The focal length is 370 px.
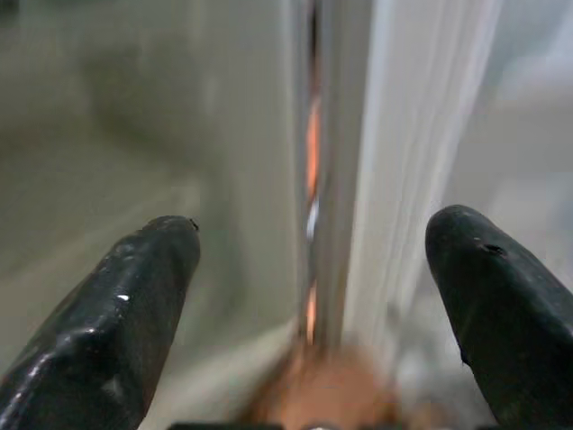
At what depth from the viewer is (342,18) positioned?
249mm

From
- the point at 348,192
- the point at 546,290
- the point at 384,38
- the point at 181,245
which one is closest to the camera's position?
the point at 546,290

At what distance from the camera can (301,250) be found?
402mm

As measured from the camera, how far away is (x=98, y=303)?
61mm

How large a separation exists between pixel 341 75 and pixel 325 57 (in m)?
0.018

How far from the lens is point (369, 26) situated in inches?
9.21

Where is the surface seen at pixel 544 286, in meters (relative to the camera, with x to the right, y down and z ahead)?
(0.045, 0.013, 0.063)

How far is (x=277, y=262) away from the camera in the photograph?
0.438 m

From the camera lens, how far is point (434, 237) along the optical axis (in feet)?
0.316

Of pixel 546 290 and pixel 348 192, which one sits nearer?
pixel 546 290

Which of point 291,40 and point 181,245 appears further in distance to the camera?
point 291,40

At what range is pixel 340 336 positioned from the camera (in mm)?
472

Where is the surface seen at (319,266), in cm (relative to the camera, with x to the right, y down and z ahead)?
(3.7, 5.7, 40.2)

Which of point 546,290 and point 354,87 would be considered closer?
point 546,290

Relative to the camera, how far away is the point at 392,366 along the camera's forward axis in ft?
1.326

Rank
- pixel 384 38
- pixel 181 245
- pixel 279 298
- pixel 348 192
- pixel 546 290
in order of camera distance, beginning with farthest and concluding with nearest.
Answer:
pixel 279 298 → pixel 348 192 → pixel 384 38 → pixel 181 245 → pixel 546 290

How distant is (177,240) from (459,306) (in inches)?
2.65

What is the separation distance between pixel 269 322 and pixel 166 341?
454 mm

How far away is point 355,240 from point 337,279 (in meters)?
0.068

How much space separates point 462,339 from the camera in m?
0.082

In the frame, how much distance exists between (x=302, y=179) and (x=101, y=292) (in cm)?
28.7

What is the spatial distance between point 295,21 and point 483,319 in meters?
0.248

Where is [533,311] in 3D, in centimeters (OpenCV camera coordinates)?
(4.2, 1.6, 6.1)
